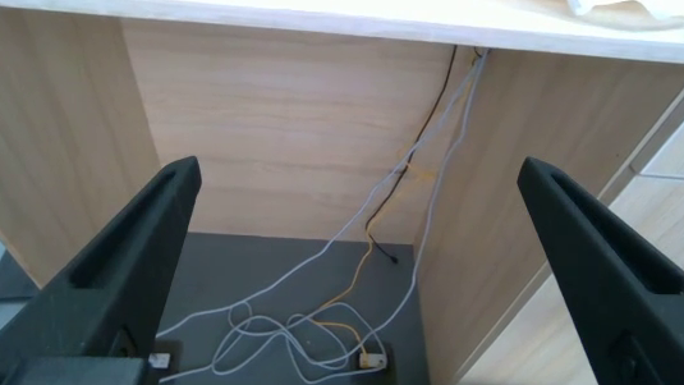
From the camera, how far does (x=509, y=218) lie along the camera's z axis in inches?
29.06

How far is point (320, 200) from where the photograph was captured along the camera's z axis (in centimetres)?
120.1

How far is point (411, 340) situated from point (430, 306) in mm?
112

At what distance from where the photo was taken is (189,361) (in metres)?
1.07

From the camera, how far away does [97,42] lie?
771 millimetres

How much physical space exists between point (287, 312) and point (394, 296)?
0.990 ft

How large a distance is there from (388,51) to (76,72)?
1.865 feet

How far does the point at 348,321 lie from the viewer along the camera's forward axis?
1167mm

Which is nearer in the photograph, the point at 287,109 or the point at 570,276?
the point at 570,276

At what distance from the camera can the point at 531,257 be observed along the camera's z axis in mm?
659

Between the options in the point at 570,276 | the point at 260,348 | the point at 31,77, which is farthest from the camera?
the point at 260,348

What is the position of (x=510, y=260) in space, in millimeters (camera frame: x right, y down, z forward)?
(278, 113, 725)

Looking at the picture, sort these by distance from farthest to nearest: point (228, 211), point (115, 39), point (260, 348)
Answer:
1. point (228, 211)
2. point (260, 348)
3. point (115, 39)

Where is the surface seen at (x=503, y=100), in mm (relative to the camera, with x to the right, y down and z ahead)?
(289, -165, 786)

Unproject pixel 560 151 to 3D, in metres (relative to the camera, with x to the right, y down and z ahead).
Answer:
(0.301, -0.056, 0.604)

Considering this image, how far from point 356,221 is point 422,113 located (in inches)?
16.03

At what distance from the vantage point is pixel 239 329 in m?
1.13

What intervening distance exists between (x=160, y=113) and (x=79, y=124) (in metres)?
0.27

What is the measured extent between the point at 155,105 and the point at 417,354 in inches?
34.99

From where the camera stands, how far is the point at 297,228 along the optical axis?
129.0cm

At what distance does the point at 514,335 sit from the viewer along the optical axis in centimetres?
75.2

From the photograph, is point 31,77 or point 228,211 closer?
point 31,77

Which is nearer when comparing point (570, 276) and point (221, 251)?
point (570, 276)
